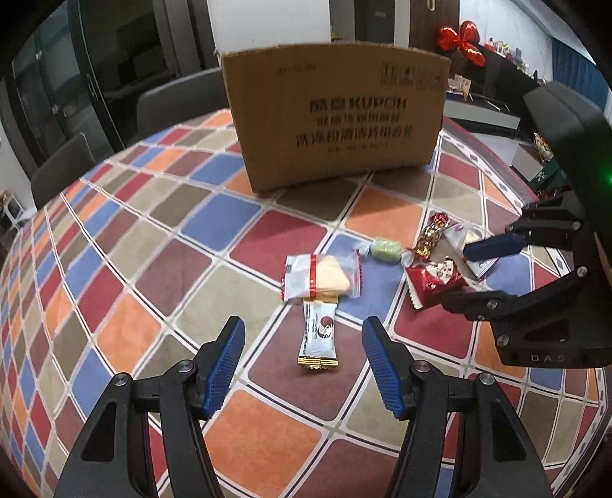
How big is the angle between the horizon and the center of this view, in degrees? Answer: 53
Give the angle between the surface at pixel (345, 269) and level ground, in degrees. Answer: 11
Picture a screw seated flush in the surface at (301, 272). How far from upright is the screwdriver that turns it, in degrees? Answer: 21
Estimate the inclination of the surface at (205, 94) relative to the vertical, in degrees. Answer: 26
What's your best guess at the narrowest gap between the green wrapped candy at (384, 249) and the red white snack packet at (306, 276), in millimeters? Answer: 12
